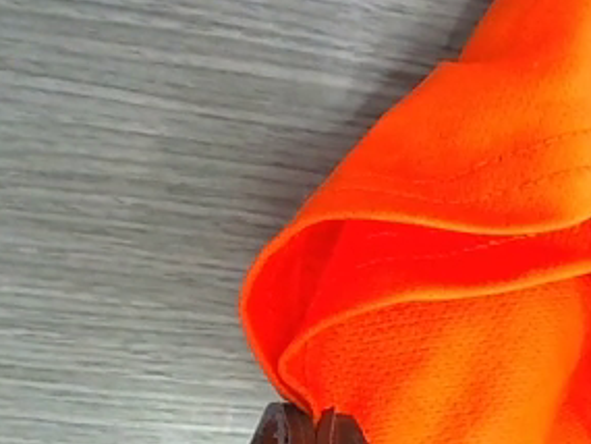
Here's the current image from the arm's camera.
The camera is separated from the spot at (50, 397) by 182 millimetres.
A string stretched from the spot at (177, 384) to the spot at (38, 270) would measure 40 millimetres.
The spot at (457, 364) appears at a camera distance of 165 millimetres.
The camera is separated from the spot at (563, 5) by 160 millimetres.
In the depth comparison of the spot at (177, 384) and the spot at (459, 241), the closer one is the spot at (459, 241).
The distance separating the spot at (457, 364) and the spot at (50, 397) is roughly 91 millimetres.
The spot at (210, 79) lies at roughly 176 millimetres from the camera.
